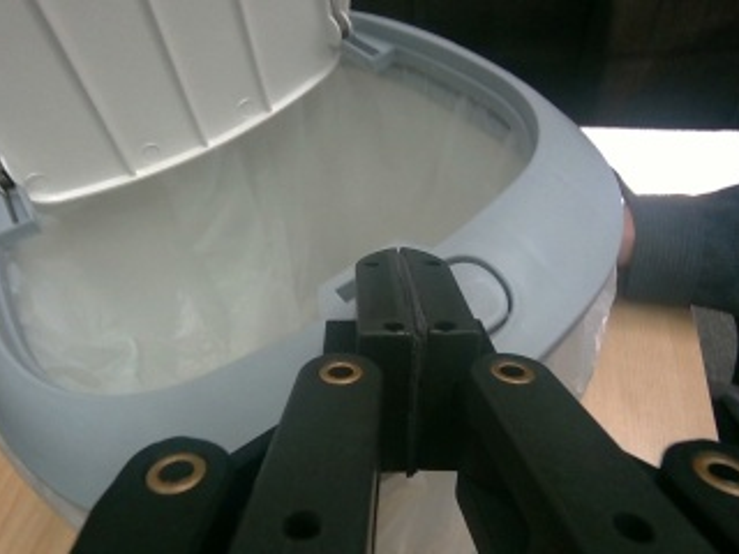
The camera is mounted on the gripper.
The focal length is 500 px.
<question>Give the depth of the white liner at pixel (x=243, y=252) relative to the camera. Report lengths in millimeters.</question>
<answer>The white liner at pixel (x=243, y=252) sits about 291 millimeters away.</answer>
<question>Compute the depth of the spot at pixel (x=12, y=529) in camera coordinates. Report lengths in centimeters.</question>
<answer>I'd say 33.2 centimeters.</answer>
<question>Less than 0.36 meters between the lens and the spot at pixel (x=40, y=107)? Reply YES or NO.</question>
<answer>YES</answer>
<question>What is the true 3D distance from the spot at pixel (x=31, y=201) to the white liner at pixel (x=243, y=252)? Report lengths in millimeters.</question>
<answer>Roughly 131 millimeters in a straight line.</answer>
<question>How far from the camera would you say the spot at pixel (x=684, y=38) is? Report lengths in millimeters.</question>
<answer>Estimated at 1056 millimeters.</answer>
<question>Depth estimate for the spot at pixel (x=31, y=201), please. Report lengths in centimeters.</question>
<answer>16.9 centimeters.</answer>
